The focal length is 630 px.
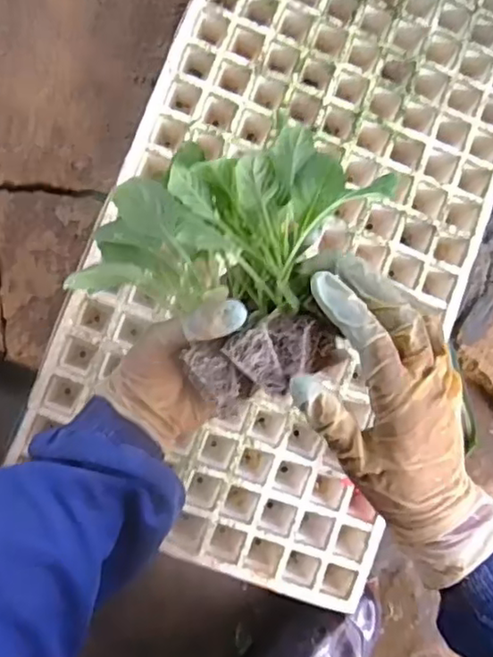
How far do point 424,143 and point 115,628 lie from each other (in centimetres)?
55.5

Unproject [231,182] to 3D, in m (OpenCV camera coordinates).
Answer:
(-0.009, -0.089, 0.379)

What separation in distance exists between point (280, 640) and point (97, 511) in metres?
0.33

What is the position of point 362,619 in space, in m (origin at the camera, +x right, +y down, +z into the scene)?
(0.110, 0.275, 0.622)

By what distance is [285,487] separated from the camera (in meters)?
0.58

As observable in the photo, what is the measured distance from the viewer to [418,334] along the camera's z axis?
362mm

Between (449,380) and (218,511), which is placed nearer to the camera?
(449,380)

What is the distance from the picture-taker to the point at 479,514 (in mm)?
386

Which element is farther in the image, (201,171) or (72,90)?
(72,90)

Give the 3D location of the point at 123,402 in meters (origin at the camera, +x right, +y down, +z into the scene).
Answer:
(-0.078, 0.046, 0.409)

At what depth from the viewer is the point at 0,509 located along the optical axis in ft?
1.22

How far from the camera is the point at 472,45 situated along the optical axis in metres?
0.61

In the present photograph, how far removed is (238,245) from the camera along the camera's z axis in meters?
0.39

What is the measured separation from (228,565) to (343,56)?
19.02 inches

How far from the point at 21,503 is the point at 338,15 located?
0.51 m

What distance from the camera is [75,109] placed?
59.1 cm

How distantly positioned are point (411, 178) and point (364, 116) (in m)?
0.07

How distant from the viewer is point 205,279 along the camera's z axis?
0.39 m

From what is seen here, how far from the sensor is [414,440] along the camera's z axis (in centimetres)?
35.7

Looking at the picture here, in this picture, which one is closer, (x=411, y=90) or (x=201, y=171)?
(x=201, y=171)

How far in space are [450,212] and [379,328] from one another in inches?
12.43
